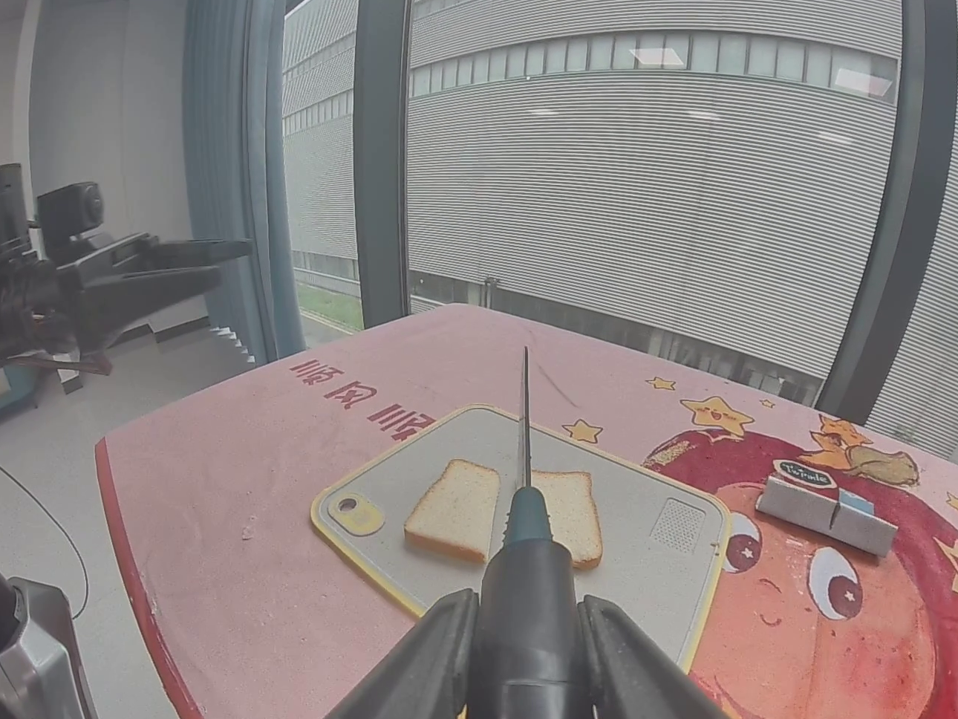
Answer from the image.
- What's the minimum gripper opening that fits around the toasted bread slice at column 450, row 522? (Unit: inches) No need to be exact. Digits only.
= 2
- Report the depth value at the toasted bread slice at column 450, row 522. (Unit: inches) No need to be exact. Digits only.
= 9
